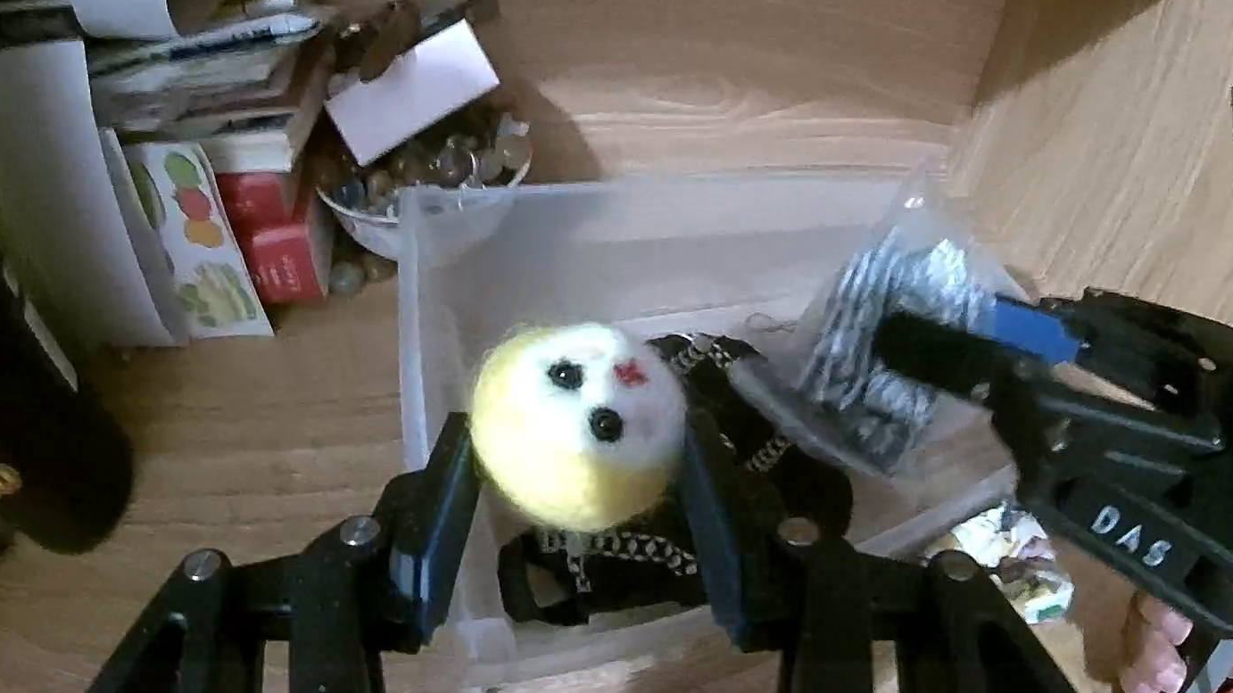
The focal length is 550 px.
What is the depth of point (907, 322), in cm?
13.3
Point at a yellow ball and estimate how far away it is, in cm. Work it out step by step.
Pixel: (575, 415)
Endpoints: (470, 428), (683, 428)
Span in pixels = 683 − 470 = 213 px
Real span ≈ 4.4 cm
Depth = focal length × real span ÷ span in pixels = 550 × 4.4 ÷ 213 = 11.4 cm
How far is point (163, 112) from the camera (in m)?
0.14
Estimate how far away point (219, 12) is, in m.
0.17
